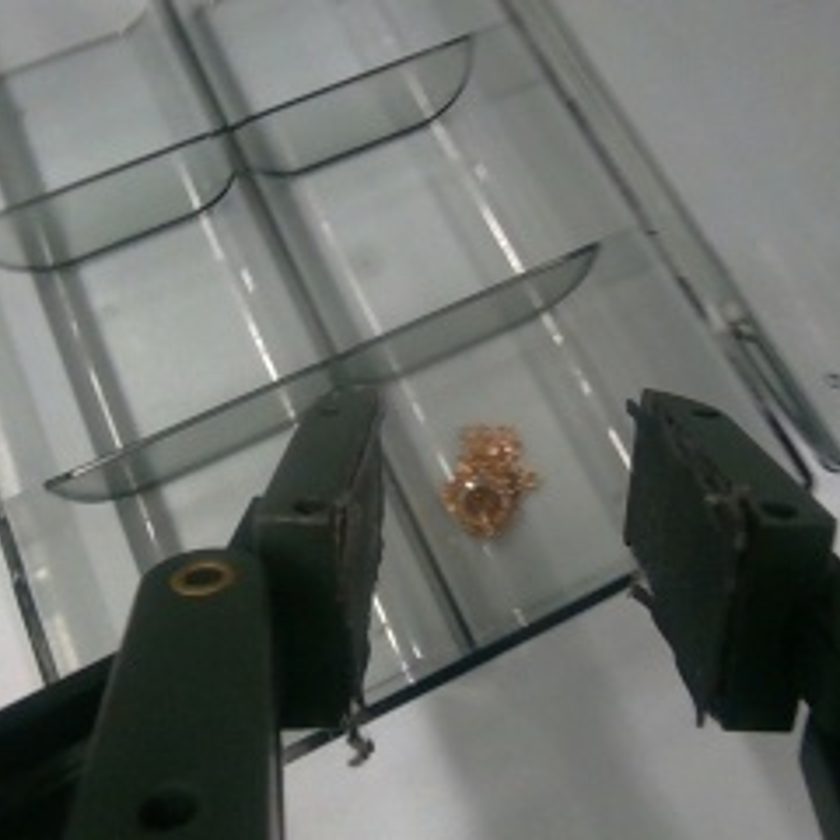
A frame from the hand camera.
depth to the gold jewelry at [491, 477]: 166 mm
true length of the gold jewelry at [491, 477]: 25 mm
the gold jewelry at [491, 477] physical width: 15 mm
